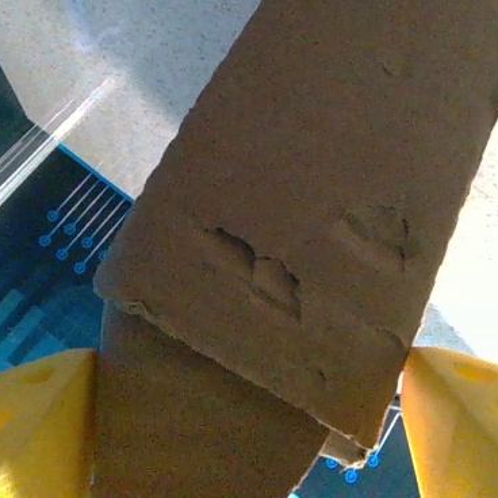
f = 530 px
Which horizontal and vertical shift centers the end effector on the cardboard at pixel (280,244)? Move the gripper 4 mm right and 26 mm up.
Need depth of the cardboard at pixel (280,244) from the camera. Estimated at 84 mm.
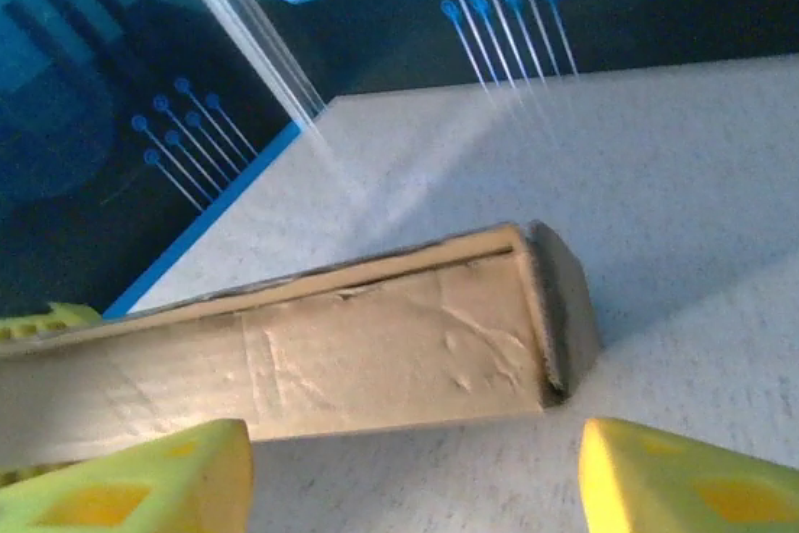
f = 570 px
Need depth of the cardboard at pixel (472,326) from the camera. Estimated at 165 mm.
